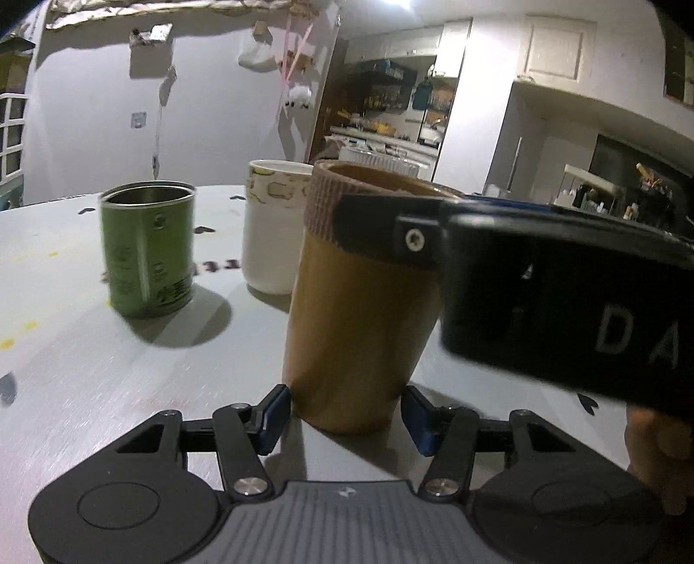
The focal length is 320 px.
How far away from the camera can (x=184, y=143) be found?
90.3cm

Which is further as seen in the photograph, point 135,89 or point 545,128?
point 545,128

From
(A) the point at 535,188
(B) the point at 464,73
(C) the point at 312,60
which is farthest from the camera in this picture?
(A) the point at 535,188

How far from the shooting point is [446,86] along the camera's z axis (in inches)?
73.10

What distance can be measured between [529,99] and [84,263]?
2145 millimetres

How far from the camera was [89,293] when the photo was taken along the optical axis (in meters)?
0.20

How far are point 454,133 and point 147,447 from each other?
7.063 feet

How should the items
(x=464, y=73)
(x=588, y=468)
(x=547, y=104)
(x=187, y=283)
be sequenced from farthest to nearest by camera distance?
1. (x=464, y=73)
2. (x=547, y=104)
3. (x=187, y=283)
4. (x=588, y=468)

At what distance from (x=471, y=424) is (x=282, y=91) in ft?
4.04

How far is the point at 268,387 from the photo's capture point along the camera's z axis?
0.573ft

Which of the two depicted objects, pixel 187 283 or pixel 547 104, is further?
pixel 547 104

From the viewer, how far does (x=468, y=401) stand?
197 millimetres

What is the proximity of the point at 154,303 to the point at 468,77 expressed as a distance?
2.17 meters

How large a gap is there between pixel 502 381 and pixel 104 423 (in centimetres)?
26.1

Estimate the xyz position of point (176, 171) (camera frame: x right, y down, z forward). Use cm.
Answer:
(-59.4, -51.0, 94.5)

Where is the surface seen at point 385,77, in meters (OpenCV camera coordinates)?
(0.380, -2.265, 2.446)

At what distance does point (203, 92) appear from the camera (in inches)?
32.44

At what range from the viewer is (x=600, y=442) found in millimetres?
178

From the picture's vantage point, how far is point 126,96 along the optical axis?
0.69 meters

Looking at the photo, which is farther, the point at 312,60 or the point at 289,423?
the point at 312,60

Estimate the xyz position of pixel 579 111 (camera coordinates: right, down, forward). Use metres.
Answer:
(1.289, -1.134, 1.157)

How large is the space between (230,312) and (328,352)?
0.420 feet

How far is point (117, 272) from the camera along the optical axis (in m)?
0.18
